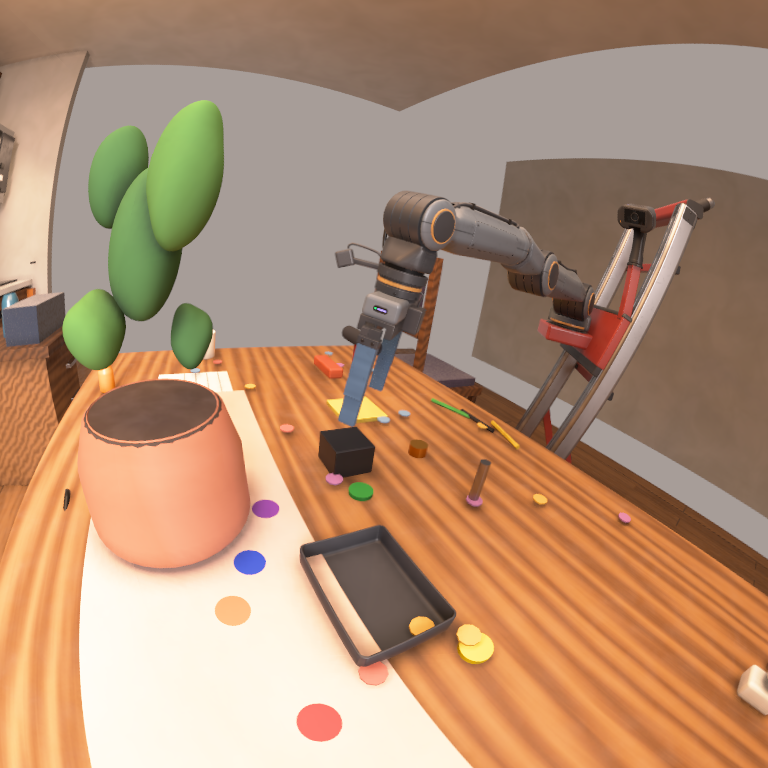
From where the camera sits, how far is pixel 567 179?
3.17 metres

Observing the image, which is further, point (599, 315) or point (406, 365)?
point (406, 365)

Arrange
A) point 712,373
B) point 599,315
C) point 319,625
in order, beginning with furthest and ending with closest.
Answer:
point 712,373 → point 599,315 → point 319,625

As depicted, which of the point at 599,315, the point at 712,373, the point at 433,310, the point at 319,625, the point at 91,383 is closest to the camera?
the point at 319,625

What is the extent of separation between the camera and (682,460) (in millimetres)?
2384

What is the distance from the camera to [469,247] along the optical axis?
46.8 centimetres

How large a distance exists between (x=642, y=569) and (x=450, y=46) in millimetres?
2911

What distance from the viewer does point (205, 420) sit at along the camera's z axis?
37.6cm

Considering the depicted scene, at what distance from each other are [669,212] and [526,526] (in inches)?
41.77

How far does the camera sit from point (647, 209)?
637mm

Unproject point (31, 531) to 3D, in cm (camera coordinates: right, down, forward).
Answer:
(-53.3, 22.3, 29.3)

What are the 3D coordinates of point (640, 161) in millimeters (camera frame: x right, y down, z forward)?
(2650, -2299, 2359)

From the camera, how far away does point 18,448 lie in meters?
0.99

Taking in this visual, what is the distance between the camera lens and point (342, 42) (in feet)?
5.42

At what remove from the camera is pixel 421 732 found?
21.2 cm

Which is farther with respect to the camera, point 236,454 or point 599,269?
point 599,269

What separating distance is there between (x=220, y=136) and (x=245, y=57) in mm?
3065

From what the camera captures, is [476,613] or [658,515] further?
[658,515]

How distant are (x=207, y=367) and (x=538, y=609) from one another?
1.07m

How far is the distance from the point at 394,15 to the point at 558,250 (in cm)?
302.8

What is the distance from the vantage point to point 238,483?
0.42m

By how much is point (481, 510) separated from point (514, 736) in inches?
15.85

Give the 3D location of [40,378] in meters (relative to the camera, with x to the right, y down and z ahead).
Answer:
(-1.526, -0.024, 1.001)
